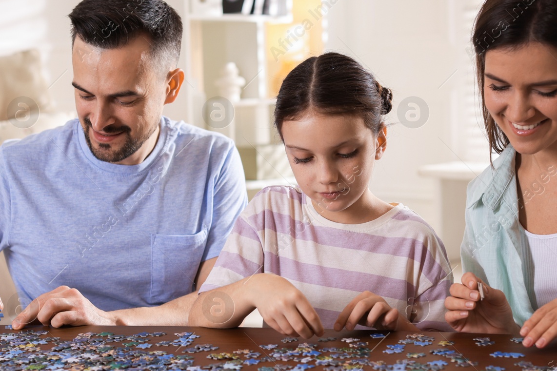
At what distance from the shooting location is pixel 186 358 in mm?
1466

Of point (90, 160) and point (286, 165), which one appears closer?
point (90, 160)

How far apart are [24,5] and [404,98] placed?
113 inches

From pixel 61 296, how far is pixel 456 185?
394cm

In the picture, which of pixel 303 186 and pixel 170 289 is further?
pixel 170 289

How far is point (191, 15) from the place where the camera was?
4964 millimetres

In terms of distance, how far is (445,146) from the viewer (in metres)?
5.69

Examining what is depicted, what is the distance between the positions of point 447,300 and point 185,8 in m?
3.75

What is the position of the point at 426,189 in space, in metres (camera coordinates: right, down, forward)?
(1.21, 0.04, 5.64)

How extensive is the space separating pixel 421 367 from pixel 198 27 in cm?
427

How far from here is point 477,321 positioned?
1746mm

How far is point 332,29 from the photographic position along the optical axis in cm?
603

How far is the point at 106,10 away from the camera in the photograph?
7.39 ft

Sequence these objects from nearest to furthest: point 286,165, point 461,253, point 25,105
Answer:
point 461,253 < point 25,105 < point 286,165

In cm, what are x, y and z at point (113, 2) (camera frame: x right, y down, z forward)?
(-53, -58, 228)

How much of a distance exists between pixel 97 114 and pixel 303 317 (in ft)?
3.38

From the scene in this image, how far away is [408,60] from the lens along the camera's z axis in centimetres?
572

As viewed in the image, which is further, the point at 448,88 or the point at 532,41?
the point at 448,88

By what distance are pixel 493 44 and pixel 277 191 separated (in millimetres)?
768

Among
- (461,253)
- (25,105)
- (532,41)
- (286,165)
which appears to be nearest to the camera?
(532,41)

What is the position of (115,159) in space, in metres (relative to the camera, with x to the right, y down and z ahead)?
(-0.54, -0.09, 2.36)

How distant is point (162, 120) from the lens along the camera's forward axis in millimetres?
2592

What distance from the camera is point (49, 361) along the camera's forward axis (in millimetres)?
1478
